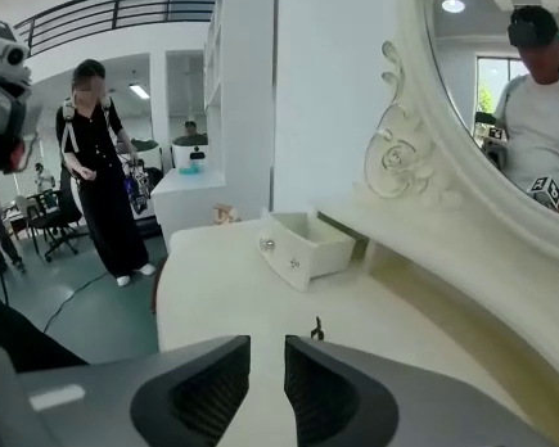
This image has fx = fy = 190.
In camera coordinates, the curler seen at <318, 330> has a depth of 20cm.
Checking the spot at <306, 72> against the spot at <423, 248>, the one with less depth is the spot at <423, 248>.
The drawer seen at <301, 248> appears at a camera distance of 27cm.
